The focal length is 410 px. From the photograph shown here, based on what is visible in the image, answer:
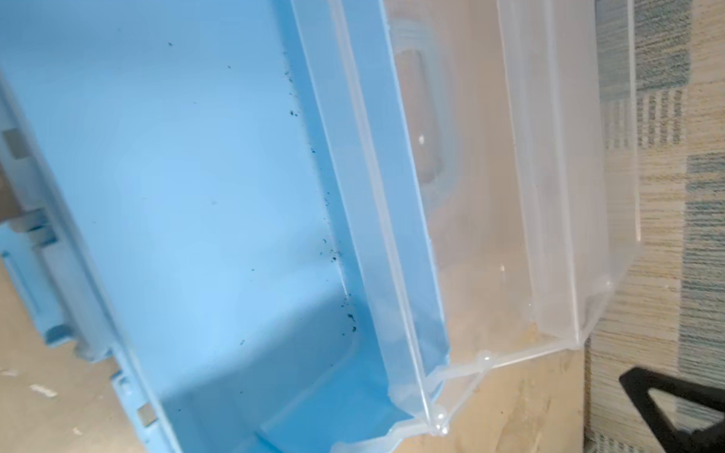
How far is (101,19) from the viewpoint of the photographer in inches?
6.66

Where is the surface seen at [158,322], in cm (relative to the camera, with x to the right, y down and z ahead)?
(-9.9, 4.3, 18.5)

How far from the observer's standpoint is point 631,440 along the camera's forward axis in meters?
0.650

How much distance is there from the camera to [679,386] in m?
0.246

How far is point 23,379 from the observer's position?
0.492ft

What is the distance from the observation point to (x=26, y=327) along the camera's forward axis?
15.1 centimetres

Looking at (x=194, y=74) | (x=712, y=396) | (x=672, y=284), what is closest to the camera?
(x=194, y=74)

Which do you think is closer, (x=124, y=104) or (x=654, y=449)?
(x=124, y=104)

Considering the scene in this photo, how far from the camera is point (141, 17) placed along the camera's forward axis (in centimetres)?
18.1

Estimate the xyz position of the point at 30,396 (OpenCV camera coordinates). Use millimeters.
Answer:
(-137, 65, 152)

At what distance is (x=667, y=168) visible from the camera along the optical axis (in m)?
0.597

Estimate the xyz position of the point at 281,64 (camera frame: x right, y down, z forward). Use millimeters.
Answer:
(-47, -85, 234)

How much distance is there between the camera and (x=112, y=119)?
17.2cm

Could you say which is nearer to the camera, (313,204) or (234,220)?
(234,220)

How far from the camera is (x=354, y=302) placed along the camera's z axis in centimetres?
27.5

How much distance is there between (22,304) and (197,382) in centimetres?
8.4

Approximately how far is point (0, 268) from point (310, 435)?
0.161m

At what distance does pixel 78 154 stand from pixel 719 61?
698 mm

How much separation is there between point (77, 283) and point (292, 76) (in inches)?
6.61

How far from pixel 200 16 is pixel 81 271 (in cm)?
14.3

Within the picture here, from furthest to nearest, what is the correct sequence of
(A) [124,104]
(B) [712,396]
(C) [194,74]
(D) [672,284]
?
(D) [672,284]
(B) [712,396]
(C) [194,74]
(A) [124,104]

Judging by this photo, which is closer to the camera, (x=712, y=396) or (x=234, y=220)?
(x=234, y=220)

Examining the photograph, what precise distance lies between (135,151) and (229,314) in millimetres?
88
